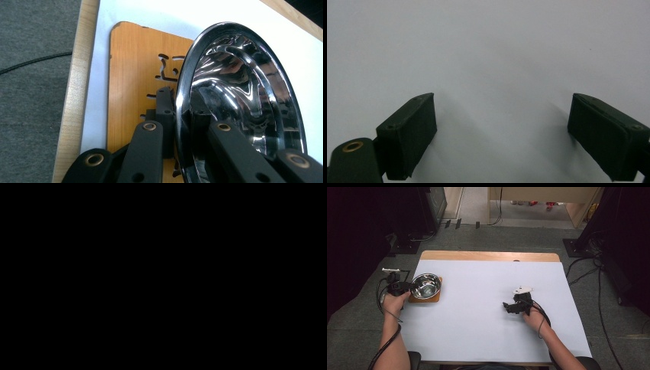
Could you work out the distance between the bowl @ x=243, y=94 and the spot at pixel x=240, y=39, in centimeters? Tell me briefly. Around 5.5 cm.
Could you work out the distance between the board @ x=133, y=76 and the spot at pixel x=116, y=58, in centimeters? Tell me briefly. Around 1.8 cm.
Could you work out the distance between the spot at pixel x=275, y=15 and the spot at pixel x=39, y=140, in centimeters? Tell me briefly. Around 84.3 cm.
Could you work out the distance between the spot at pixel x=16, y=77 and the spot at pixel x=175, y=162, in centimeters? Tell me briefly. Around 81.1 cm.
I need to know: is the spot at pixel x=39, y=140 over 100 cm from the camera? no
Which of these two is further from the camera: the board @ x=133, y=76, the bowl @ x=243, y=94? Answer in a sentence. I think the bowl.
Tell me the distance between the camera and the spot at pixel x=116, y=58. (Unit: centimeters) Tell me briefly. Around 11.8 cm.
